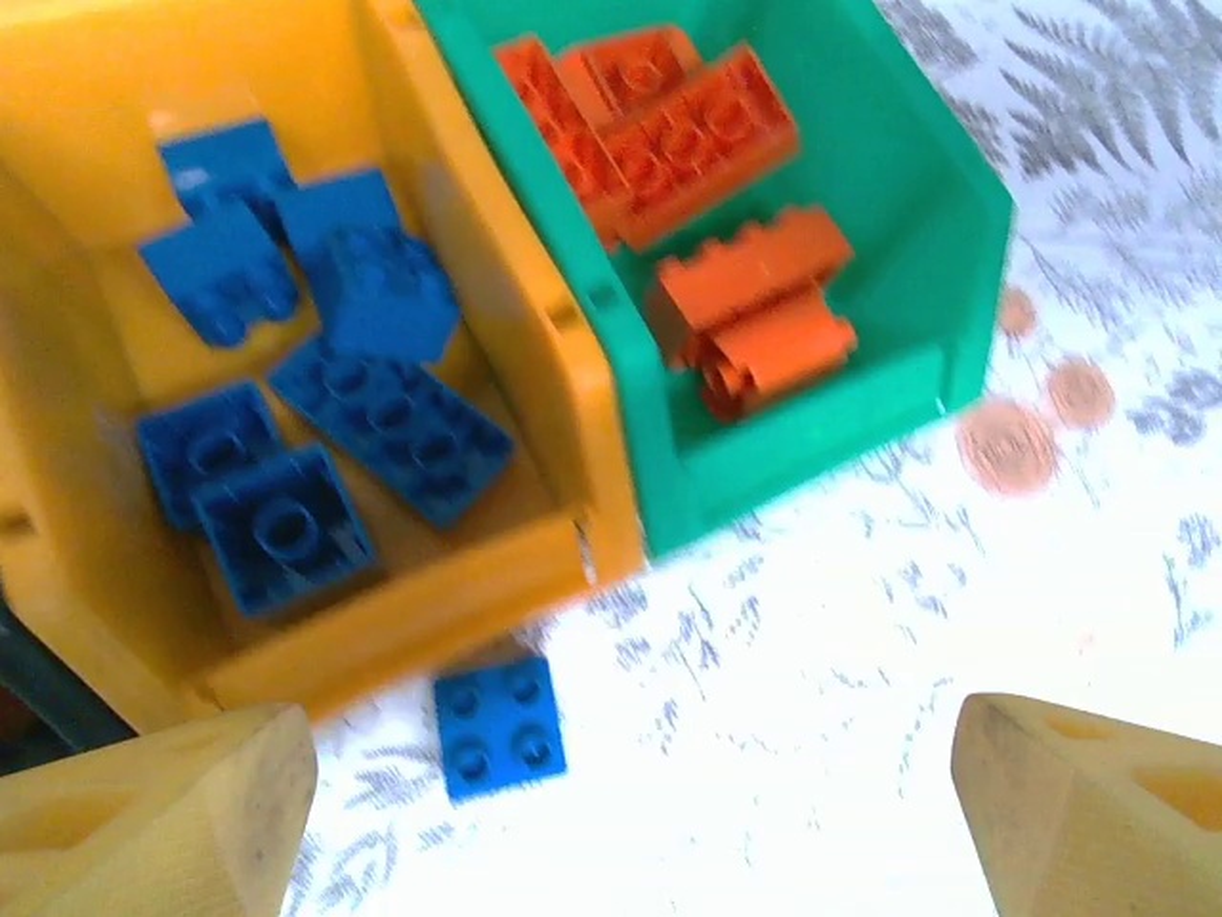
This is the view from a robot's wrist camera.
Would a 20 millimeters slot accommodate the single blue brick widthwise?
No.

What depth would a depth sensor at the camera report for the yellow-orange bin?
Roughly 169 millimeters.

